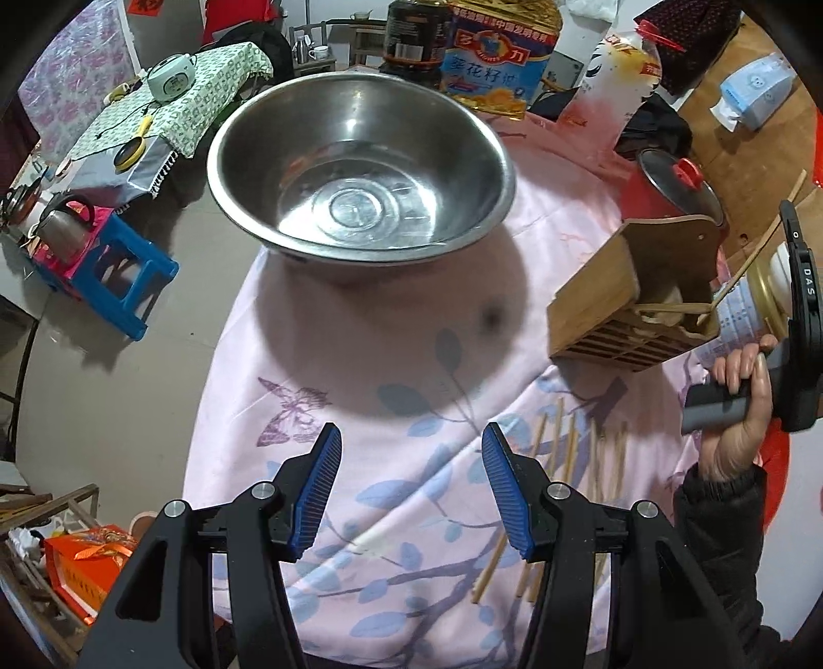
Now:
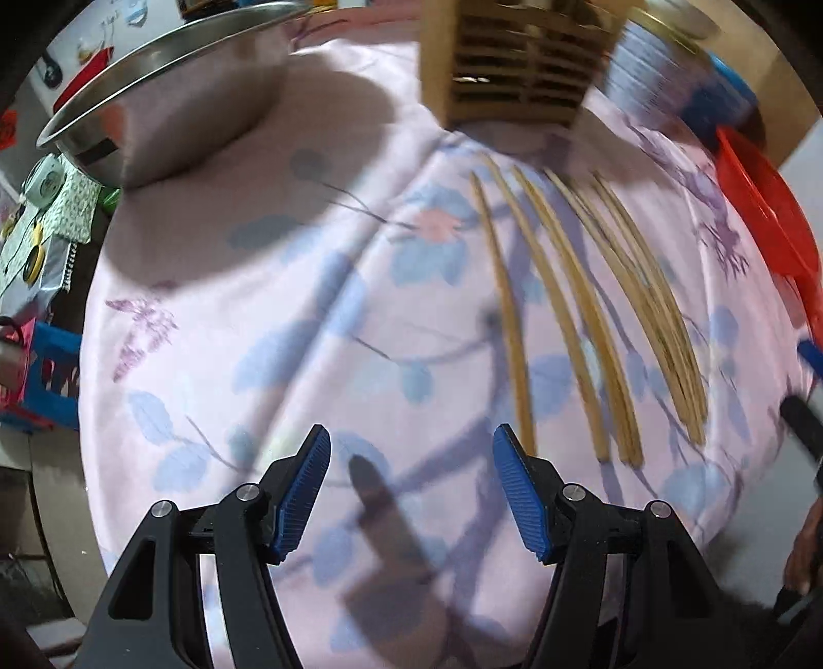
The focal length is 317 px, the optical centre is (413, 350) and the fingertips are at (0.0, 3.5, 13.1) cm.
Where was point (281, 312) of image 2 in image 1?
[400, 470]
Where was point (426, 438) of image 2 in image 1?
[444, 558]
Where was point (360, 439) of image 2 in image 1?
[414, 548]
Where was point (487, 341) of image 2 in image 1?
[495, 525]
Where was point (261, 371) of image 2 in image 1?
[377, 498]
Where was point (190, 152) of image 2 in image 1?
[358, 276]
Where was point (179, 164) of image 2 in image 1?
[344, 282]
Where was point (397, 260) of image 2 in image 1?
[474, 465]
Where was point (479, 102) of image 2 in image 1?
[581, 353]
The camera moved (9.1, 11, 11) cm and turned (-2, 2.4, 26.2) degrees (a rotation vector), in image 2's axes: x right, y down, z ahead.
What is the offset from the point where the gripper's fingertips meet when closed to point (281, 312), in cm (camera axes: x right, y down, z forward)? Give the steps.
Same point in image 1: (400, 470)
Lens distortion: too large to triangulate
Depth ≈ 15.4 cm
Right of the camera ≈ -6.9 cm
Down from the camera ≈ -2.0 cm
From the fingertips = (right, down, depth) - fingertips = (-6.9, -2.0, 15.4) - (0.0, 3.5, 13.1) = (-6.9, -5.5, 2.3) cm
If I closed now, would that point be between the fingertips? no
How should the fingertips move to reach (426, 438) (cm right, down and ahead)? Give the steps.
Same point in image 1: (444, 558)
Lens distortion: too large to triangulate
Depth ≈ 13.9 cm
Right of the camera = (x - centre x) × depth / focal length = (426 - 413) × 13.9 / 317 = 0.6 cm
Down from the camera = (y - centre y) × depth / focal length = (438 - 350) × 13.9 / 317 = 3.9 cm
From the fingertips = (right, down, depth) - fingertips = (0.6, 3.9, 13.9) - (0.0, 3.5, 13.1) = (0.6, 0.4, 0.8) cm
If I closed now, would that point be between the fingertips? maybe
